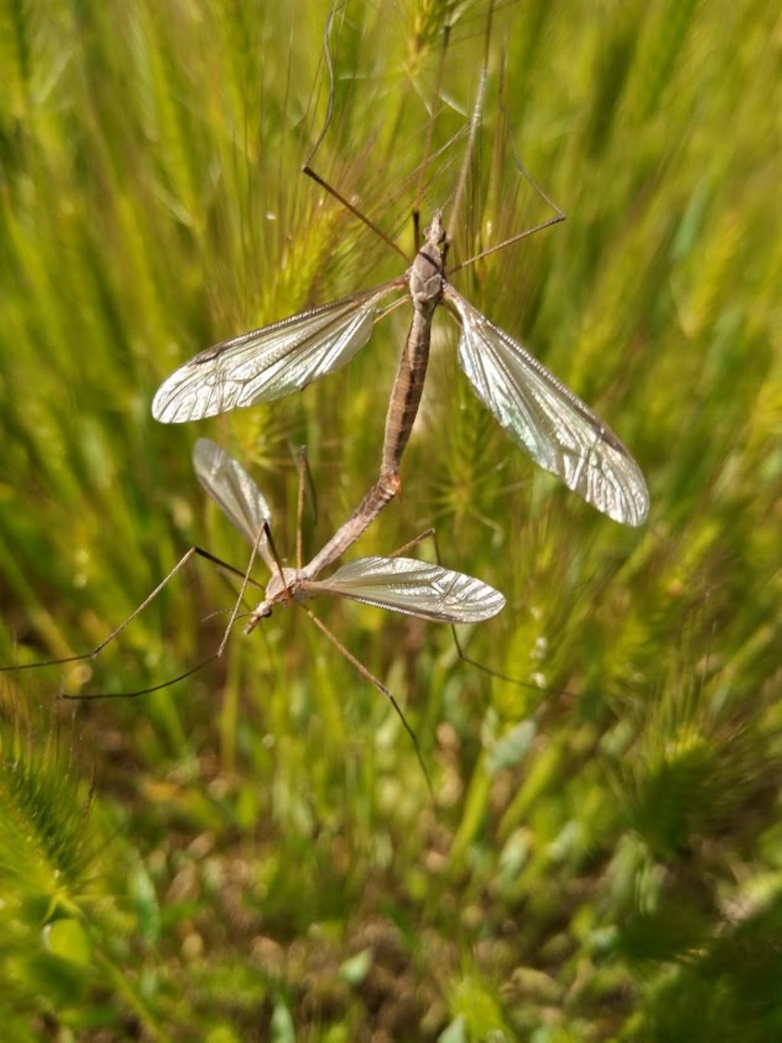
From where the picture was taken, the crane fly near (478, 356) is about 4 in away.
